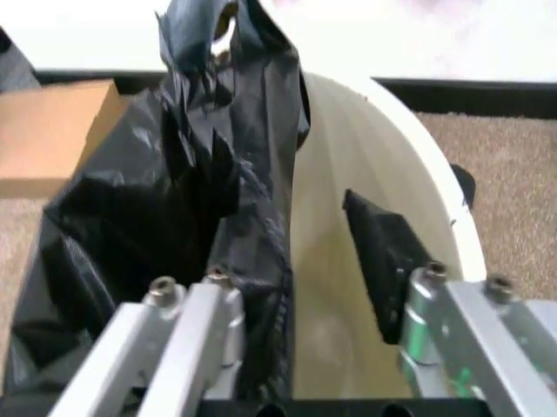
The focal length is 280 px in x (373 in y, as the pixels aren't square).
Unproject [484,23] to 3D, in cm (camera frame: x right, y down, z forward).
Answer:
(28.0, -18.8, 37.4)

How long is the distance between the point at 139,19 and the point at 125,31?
0.05m

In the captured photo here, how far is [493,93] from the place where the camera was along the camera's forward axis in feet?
1.41

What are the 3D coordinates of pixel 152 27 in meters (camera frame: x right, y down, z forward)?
(-0.222, -0.251, 0.510)

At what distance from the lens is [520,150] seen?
0.43 m

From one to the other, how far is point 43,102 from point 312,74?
65.2cm

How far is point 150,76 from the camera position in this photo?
0.58 meters

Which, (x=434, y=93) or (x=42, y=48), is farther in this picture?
(x=42, y=48)

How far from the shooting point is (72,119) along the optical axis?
560mm

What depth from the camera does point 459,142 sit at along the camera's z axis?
450mm

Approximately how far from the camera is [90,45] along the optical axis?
0.58 m

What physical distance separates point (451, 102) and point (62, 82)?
834mm

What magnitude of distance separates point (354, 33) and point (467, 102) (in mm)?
203

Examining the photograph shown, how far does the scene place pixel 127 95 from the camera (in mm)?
625

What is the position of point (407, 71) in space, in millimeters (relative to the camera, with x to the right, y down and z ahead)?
(209, -165, 443)

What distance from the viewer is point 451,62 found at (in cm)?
41.7

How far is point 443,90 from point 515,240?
0.20 m

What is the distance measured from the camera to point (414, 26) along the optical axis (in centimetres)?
39.7

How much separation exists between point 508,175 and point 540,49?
5.15 inches

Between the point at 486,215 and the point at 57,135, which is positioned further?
the point at 57,135

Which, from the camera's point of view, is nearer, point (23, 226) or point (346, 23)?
point (346, 23)
